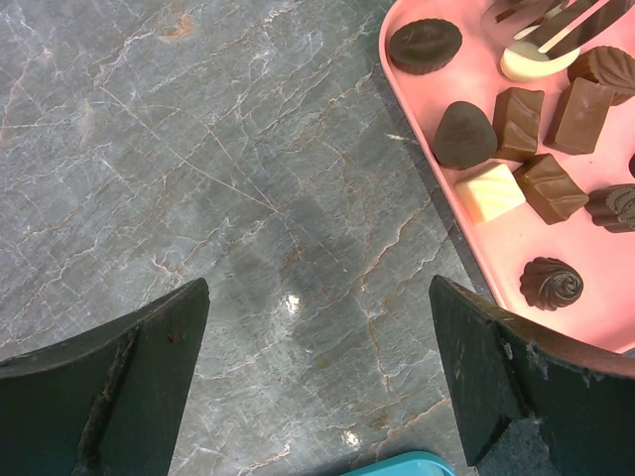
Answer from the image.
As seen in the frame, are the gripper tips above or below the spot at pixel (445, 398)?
The gripper tips appear above the spot at pixel (445, 398) in the frame.
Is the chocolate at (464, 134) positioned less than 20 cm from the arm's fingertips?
yes
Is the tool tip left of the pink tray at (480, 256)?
yes
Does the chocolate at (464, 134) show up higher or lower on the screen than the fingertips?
In the picture, the chocolate at (464, 134) appears higher than the fingertips.
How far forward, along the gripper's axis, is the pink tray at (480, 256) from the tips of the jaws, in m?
0.04 m more.
